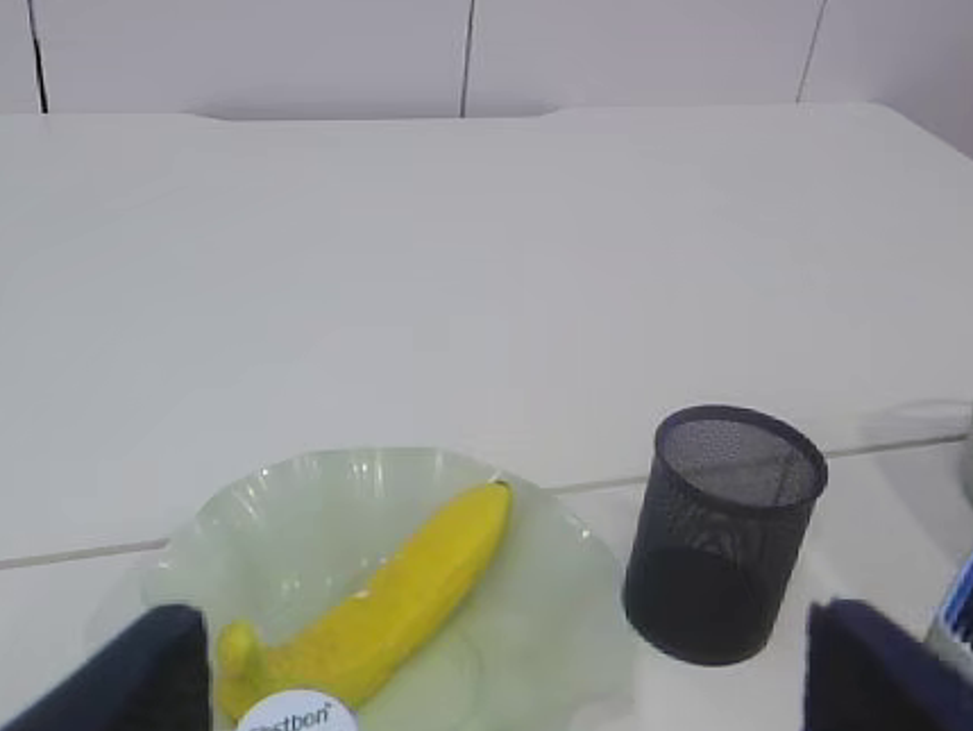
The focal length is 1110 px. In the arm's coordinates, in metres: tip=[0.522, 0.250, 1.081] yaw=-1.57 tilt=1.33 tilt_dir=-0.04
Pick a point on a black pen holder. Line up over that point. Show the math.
Black pen holder: pixel (724, 534)
Spot straight below the gripper: below the image
Gap right in the image ≈ 0.140 m
Gap up in the image ≈ 0.303 m
Image right, in the arm's axes = (cos(yaw), sin(yaw)) = (cos(-1.57), sin(-1.57)) = (0.001, -1.000)
Image up, in the arm's axes = (-sin(yaw), cos(yaw)) = (1.000, 0.001)
Move = gap right × image right + gap up × image up = 0.140 × (0.001, -1.000) + 0.303 × (1.000, 0.001) = (0.303, -0.140) m
Target = tip + move = (0.522, 0.250) + (0.303, -0.140) = (0.825, 0.110) m
Length of the move = √(0.303² + (-0.140)²) = 0.334 m
Lined up before the move (within 0.02 m)? 0.334 ≥ 0.02, so no
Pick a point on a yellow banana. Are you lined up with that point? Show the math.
Yellow banana: pixel (400, 582)
Spot straight below the gripper: below the image
Gap right in the image ≈ -0.004 m
Gap up in the image ≈ 0.299 m
Image right, in the arm's axes = (cos(yaw), sin(yaw)) = (cos(-1.57), sin(-1.57)) = (0.001, -1.000)
Image up, in the arm's axes = (-sin(yaw), cos(yaw)) = (1.000, 0.001)
Move = gap right × image right + gap up × image up = -0.004 × (0.001, -1.000) + 0.299 × (1.000, 0.001) = (0.299, 0.004) m
Target = tip + move = (0.522, 0.250) + (0.299, 0.004) = (0.821, 0.254) m
Length of the move = √(0.299² + 0.004²) = 0.299 m
Lined up (within 0.02 m)? 0.299 ≥ 0.02, so no
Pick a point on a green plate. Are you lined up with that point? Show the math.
Green plate: pixel (531, 664)
Spot straight below the gripper: below the image
Gap right in the image ≈ 0.064 m
Gap up in the image ≈ 0.286 m
Image right, in the arm's axes = (cos(yaw), sin(yaw)) = (cos(-1.57), sin(-1.57)) = (0.001, -1.000)
Image up, in the arm's axes = (-sin(yaw), cos(yaw)) = (1.000, 0.001)
Move = gap right × image right + gap up × image up = 0.064 × (0.001, -1.000) + 0.286 × (1.000, 0.001) = (0.286, -0.064) m
Target = tip + move = (0.522, 0.250) + (0.286, -0.064) = (0.808, 0.186) m
Length of the move = √(0.286² + (-0.064)²) = 0.293 m
Lined up (within 0.02 m)? 0.293 ≥ 0.02, so no
